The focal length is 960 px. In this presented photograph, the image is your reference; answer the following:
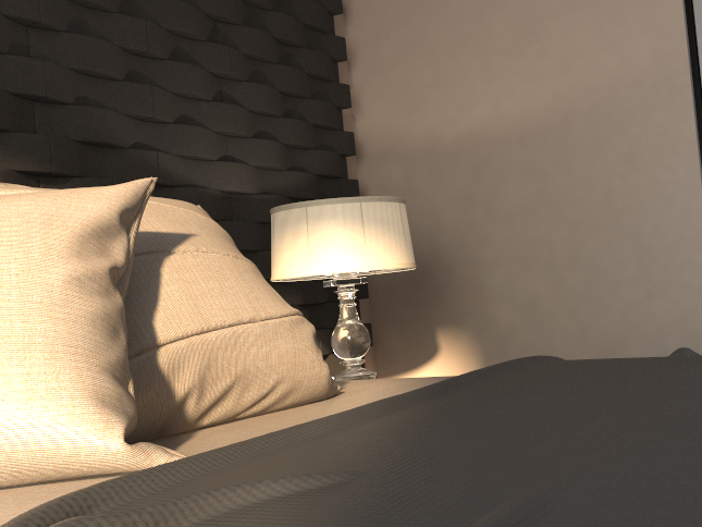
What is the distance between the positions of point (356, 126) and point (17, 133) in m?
1.86

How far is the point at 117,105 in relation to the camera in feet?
9.55

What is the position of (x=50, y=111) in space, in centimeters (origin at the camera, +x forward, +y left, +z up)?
(271, 79, 41)

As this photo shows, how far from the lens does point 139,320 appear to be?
1407 mm

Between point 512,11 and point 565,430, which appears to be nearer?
point 565,430

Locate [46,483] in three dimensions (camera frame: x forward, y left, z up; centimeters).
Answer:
(113, 33, -24)

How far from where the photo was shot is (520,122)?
3.82 metres

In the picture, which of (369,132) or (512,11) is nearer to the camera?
(512,11)

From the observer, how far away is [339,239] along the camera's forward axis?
2.91 meters

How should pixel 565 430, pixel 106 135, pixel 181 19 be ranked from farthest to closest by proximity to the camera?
pixel 181 19 → pixel 106 135 → pixel 565 430

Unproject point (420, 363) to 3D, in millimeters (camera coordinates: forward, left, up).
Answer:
(4069, -295, -422)

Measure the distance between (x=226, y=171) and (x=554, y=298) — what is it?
137cm

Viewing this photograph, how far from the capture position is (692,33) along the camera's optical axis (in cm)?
349

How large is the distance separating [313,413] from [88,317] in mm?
462

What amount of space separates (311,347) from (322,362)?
0.04 meters

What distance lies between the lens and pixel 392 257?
296cm

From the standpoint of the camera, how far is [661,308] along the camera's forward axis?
139 inches

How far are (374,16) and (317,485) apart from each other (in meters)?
3.56

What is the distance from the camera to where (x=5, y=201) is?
1.27 metres

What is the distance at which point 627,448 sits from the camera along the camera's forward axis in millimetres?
866

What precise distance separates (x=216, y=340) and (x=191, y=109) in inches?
73.8

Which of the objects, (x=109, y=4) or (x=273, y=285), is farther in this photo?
(x=273, y=285)

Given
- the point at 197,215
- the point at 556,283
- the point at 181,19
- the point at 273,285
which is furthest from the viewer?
the point at 556,283
